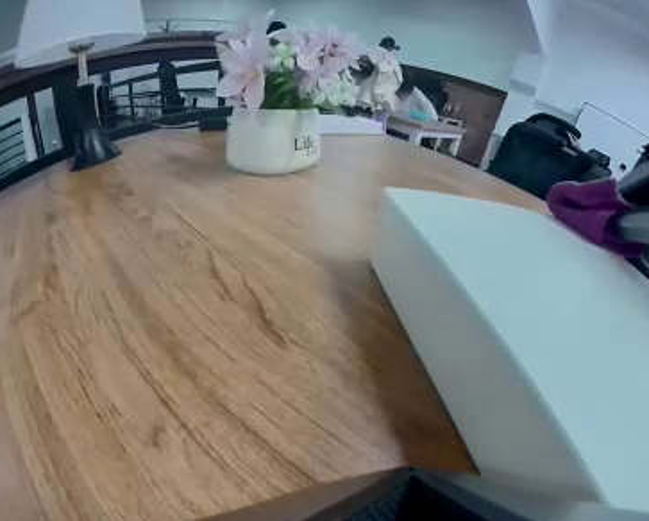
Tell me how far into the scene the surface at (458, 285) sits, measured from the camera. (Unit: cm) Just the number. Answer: 10.8
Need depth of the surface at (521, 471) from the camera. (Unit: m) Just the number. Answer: 0.063
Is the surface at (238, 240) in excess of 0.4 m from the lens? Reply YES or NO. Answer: NO
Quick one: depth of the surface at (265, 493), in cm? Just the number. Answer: 8.2
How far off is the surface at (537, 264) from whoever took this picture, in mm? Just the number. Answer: 118
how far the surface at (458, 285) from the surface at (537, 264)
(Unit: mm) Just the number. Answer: 58
